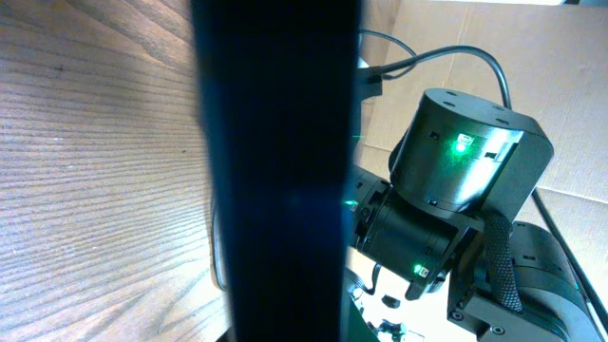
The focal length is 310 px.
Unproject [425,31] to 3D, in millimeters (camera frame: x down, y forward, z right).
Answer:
(-377, 826, 320)

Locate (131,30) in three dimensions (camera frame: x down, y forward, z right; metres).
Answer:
(-0.083, 0.181, -0.103)

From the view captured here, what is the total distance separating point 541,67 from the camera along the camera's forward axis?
28.73 inches

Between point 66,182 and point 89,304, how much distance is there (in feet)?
0.299

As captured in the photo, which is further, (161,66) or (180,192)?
(180,192)

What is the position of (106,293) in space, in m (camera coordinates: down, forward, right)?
(0.086, 0.215, -0.140)

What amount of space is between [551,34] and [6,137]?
3.172 feet

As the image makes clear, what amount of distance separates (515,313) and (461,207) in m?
0.057

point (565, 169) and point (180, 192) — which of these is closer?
point (180, 192)

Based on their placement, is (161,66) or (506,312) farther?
(161,66)

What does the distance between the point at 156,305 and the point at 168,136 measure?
5.91 inches

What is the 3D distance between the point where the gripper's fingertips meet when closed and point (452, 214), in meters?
0.110

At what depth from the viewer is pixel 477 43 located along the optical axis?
0.779 metres

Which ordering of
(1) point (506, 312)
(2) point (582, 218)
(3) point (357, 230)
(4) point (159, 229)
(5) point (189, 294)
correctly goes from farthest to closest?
(2) point (582, 218), (5) point (189, 294), (4) point (159, 229), (3) point (357, 230), (1) point (506, 312)

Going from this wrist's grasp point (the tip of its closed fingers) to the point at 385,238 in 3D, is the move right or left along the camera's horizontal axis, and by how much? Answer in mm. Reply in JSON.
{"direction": "right", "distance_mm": 50}

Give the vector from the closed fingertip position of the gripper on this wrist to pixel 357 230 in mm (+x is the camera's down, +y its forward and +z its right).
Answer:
(5, 107, 35)

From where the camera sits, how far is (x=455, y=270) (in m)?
0.189

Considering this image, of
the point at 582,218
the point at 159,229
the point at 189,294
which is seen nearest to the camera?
the point at 159,229

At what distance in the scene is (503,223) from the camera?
164 mm

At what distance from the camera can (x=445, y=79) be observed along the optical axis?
0.808 meters

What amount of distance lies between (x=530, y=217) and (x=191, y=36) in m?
0.850

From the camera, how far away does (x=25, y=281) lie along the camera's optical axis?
0.541ft

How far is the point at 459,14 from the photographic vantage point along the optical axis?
2.588 ft

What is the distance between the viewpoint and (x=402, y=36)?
85.0cm

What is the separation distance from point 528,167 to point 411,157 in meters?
0.056

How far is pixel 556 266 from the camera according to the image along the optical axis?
171 millimetres

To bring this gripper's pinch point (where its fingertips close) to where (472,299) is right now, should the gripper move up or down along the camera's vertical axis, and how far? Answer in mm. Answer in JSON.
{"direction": "down", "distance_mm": 32}
